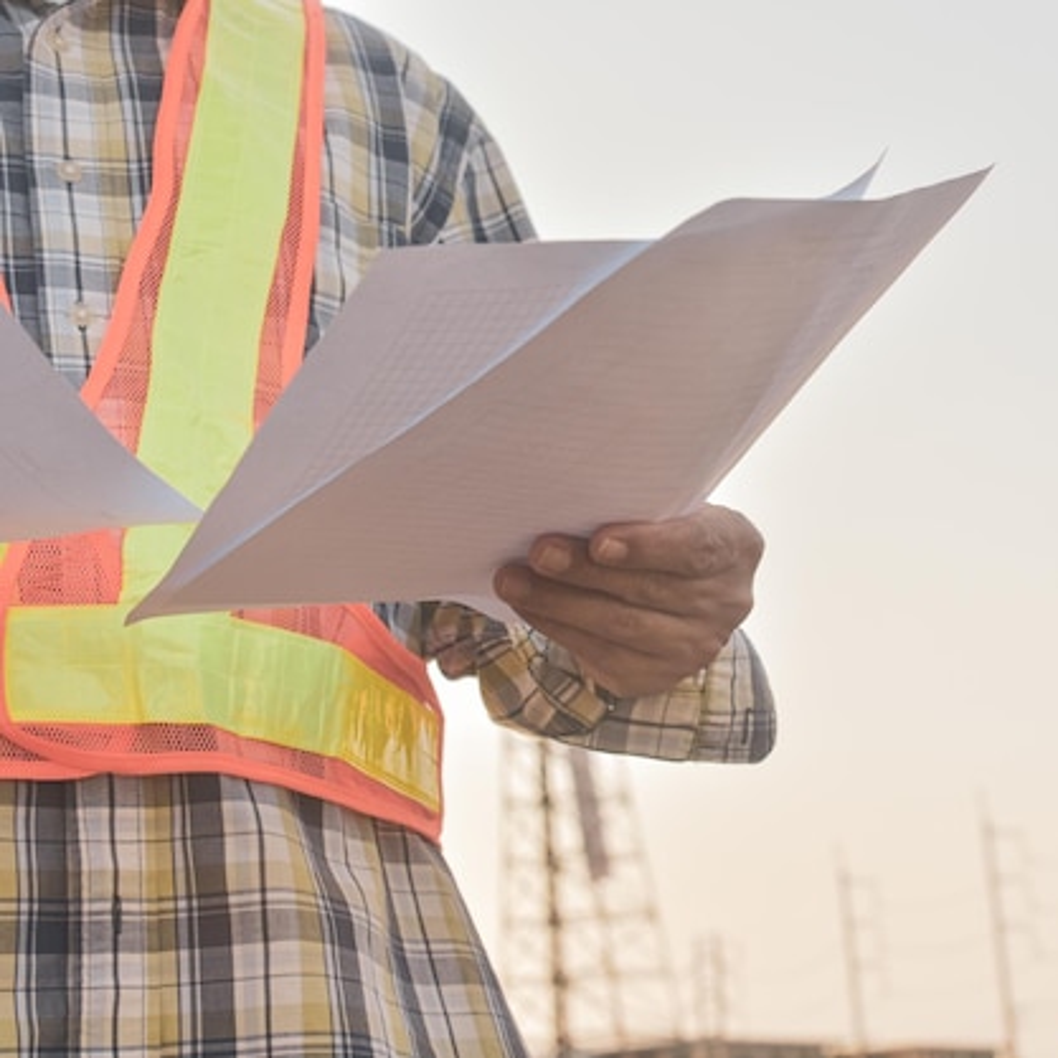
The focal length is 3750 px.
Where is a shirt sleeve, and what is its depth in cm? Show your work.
Location: (518, 648)
Edges: (412, 64), (635, 754)
Apparent size = sqrt((635 - 412)^2 + (754 - 64)^2) = 725 px
True size: about 33.7 cm
Depth = focal length * true size / apparent size = 3750 * 33.7 / 725 = 174.3 cm
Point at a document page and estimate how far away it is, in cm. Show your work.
Location: (536, 394)
Edges: (133, 615), (978, 181)
Apparent size = sqrt((978 - 133)^2 + (615 - 181)^2) = 950 px
True size: about 35.1 cm
Depth = focal length * true size / apparent size = 3750 * 35.1 / 950 = 138.6 cm
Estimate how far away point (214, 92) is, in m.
1.703
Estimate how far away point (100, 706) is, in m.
1.514
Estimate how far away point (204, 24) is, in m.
1.730
